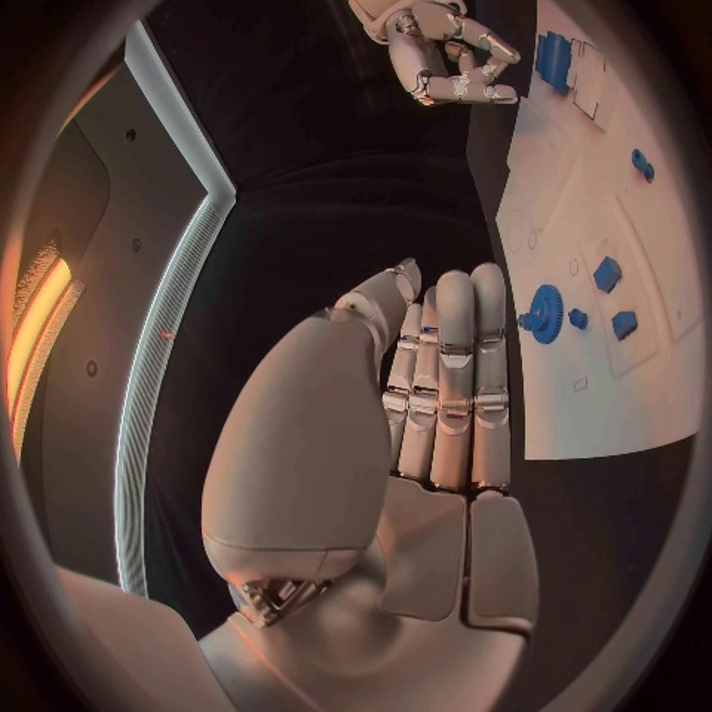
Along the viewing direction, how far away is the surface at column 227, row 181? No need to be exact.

approx. 1.4 metres

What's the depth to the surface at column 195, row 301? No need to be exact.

approx. 1.3 metres

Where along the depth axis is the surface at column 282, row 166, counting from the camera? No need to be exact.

approx. 1.3 metres

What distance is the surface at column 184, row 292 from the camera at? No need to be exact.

approx. 1.3 metres

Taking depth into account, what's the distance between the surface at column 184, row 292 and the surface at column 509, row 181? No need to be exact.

approx. 2.0 metres

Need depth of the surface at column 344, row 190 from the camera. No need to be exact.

approx. 1.0 metres

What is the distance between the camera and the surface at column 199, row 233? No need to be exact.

approx. 1.3 metres

